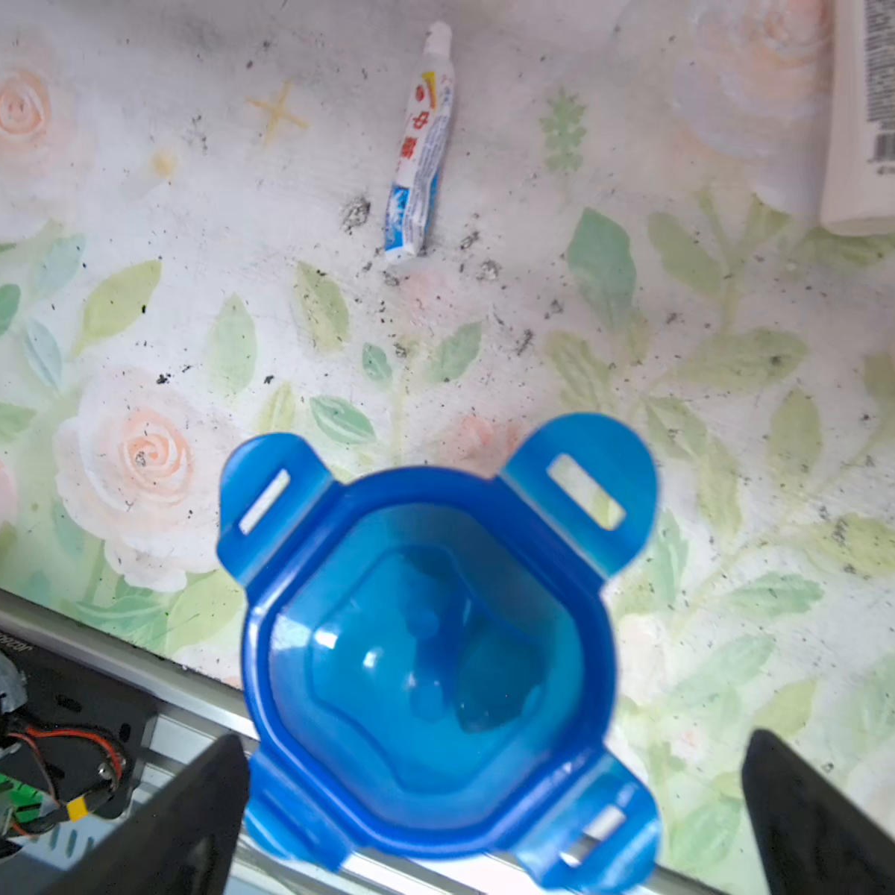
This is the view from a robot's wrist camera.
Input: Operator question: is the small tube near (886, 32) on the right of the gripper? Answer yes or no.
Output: Yes
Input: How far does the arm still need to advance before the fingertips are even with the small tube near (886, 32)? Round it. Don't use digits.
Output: Twenty centimetres
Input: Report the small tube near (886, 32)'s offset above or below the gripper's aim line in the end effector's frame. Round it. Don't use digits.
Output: Up: fourteen centimetres
